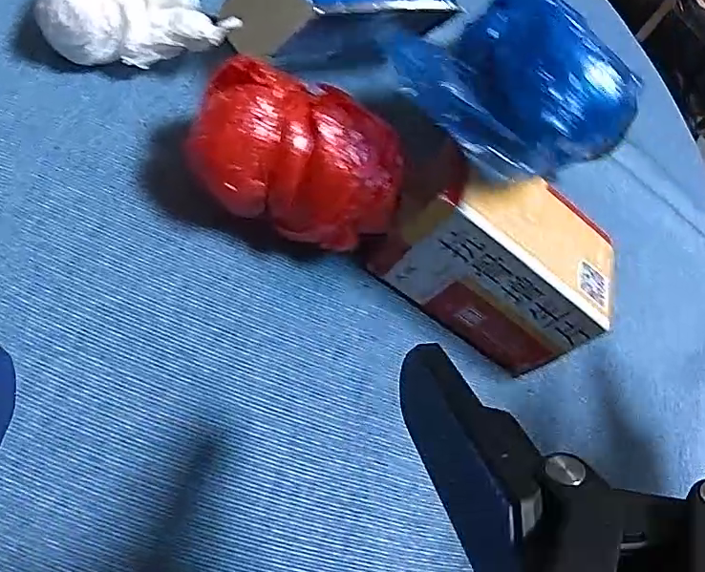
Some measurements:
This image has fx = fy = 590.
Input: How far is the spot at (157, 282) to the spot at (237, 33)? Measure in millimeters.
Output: About 105 mm
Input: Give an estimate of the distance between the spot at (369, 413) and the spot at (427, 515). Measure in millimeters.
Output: About 41 mm
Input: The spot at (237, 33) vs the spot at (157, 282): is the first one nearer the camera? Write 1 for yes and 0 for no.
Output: 0
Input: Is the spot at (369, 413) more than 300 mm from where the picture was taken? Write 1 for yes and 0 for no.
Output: 0
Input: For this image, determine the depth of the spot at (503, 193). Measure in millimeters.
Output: About 193 mm
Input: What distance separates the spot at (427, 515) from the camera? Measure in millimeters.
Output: About 186 mm
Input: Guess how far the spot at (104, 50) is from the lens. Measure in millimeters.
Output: About 183 mm
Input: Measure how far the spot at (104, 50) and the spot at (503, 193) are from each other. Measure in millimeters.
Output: About 149 mm
